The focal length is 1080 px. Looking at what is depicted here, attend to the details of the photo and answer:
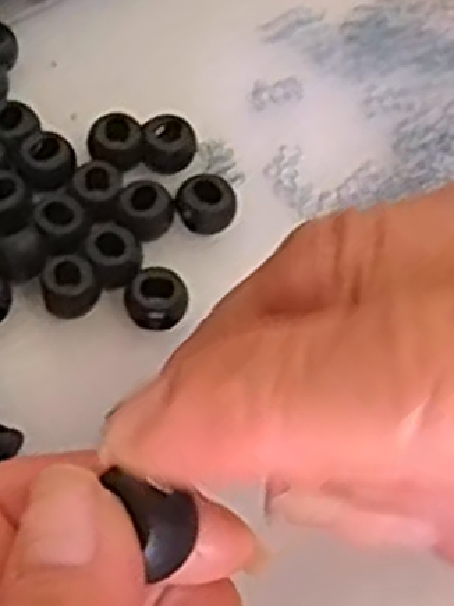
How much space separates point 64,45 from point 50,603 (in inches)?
11.07

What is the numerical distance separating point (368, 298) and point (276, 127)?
0.256 m

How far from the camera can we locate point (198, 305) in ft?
1.110

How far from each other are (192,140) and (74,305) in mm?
75

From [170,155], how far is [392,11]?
111 mm

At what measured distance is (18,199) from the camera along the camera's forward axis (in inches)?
13.34

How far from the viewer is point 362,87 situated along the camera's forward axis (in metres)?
0.392

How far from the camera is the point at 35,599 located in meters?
0.148

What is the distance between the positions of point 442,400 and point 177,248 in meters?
0.241

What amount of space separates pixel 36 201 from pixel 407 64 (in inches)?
5.79

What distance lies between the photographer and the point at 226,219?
349mm

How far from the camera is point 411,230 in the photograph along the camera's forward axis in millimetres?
133

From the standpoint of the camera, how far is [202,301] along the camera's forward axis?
1.114 ft

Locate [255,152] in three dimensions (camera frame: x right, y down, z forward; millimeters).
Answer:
(9, -50, 368)

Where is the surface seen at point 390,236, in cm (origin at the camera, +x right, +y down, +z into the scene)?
(2.0, -0.8, 13.3)

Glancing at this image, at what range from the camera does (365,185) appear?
1.199ft

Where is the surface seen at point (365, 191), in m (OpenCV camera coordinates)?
(0.045, -0.037, 0.365)

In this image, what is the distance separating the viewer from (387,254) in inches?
5.14
